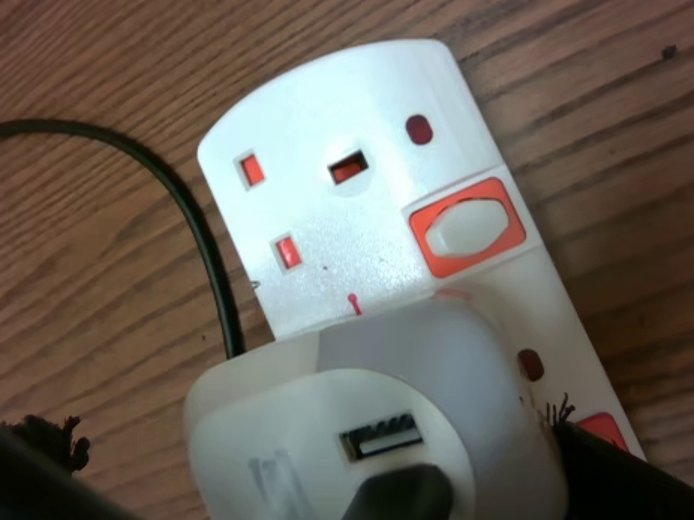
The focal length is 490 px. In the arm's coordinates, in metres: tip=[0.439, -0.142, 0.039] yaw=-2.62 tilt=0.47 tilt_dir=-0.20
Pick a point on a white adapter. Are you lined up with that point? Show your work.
White adapter: at (355, 412)
Spot straight below the gripper: (306, 445)
Error right in the image ≈ 0.013 m
Error up in the image ≈ 0.012 m
Image right, in the arm's axes = (cos(yaw), sin(yaw)) = (cos(-2.62), sin(-2.62)) = (-0.867, -0.498)
Image up, in the arm's axes = (-sin(yaw), cos(yaw)) = (0.498, -0.867)
Move = error right × image right + error up × image up = 0.013 × (-0.867, -0.498) + 0.012 × (0.498, -0.867) = (-0.005, -0.017) m
Goal = tip + move = (0.439, -0.142) + (-0.005, -0.017) = (0.434, -0.159) m
Length of the move = √((-0.005)² + (-0.017)²) = 0.018 m
Lined up (within 0.02 m)? 0.018 < 0.02, so yes
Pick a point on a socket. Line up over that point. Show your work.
Socket: at (342, 165)
Spot straight below the gripper: (306, 445)
Error right in the image ≈ 0.000 m
Error up in the image ≈ 0.056 m
Image right, in the arm's axes = (cos(yaw), sin(yaw)) = (cos(-2.62), sin(-2.62)) = (-0.867, -0.498)
Image up, in the arm's axes = (-sin(yaw), cos(yaw)) = (0.498, -0.867)
Move = error right × image right + error up × image up = 0.000 × (-0.867, -0.498) + 0.056 × (0.498, -0.867) = (0.028, -0.049) m
Goal = tip + move = (0.439, -0.142) + (0.028, -0.049) = (0.467, -0.191) m
Length of the move = √(0.028² + (-0.049)²) = 0.056 m
Lined up already (within 0.02 m)? 0.056 ≥ 0.02, so no
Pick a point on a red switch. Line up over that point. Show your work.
Red switch: at (465, 227)
Spot straight below the gripper: (306, 445)
Error right in the image ≈ 0.026 m
Error up in the image ≈ 0.041 m
Image right, in the arm's axes = (cos(yaw), sin(yaw)) = (cos(-2.62), sin(-2.62)) = (-0.867, -0.498)
Image up, in the arm's axes = (-sin(yaw), cos(yaw)) = (0.498, -0.867)
Move = error right × image right + error up × image up = 0.026 × (-0.867, -0.498) + 0.041 × (0.498, -0.867) = (-0.002, -0.048) m
Goal = tip + move = (0.439, -0.142) + (-0.002, -0.048) = (0.437, -0.190) m
Length of the move = √((-0.002)² + (-0.048)²) = 0.048 m
Lined up already (within 0.02 m)? 0.048 ≥ 0.02, so no
